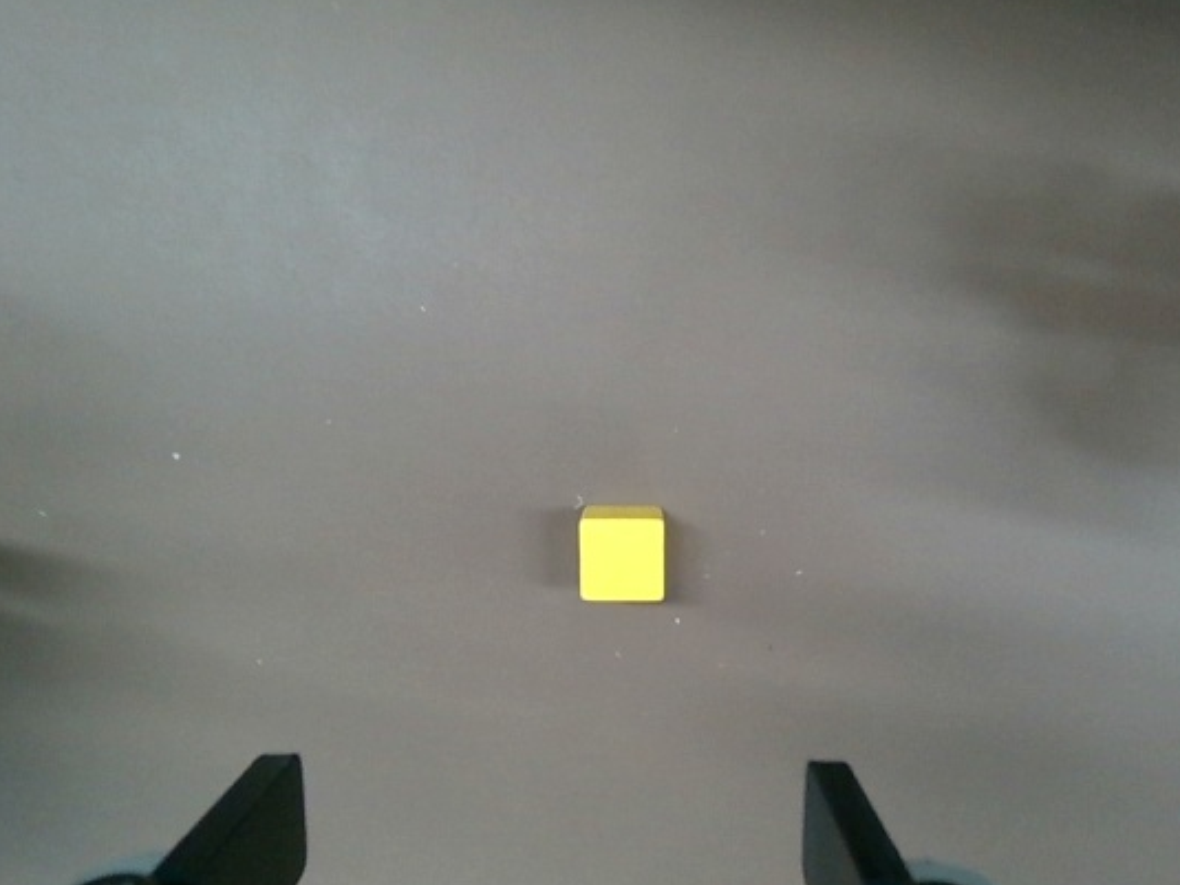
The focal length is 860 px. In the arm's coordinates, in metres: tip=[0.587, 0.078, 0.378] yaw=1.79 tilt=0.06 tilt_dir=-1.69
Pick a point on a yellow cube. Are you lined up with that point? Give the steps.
Yellow cube: pixel (620, 535)
Where the gripper would land: (627, 516)
Error right in the picture ≈ -0.003 m
Error up in the picture ≈ -0.011 m
Picture right, in the arm's axes = (cos(yaw), sin(yaw)) = (cos(1.79), sin(1.79)) = (-0.217, 0.976)
Picture up, in the arm's axes = (-sin(yaw), cos(yaw)) = (-0.976, -0.217)
Move = error right * picture right + error up * picture up = -0.003 * (-0.217, 0.976) + (-0.011) * (-0.976, -0.217) = (0.011, -0.001) m
New position = tip + move = (0.587, 0.078) + (0.011, -0.001) = (0.598, 0.077) m
Length of the move = sqrt(0.011^2 + (-0.001)^2) = 0.011 m
Lined up (within 0.02 m)? 0.011 < 0.02, so yes
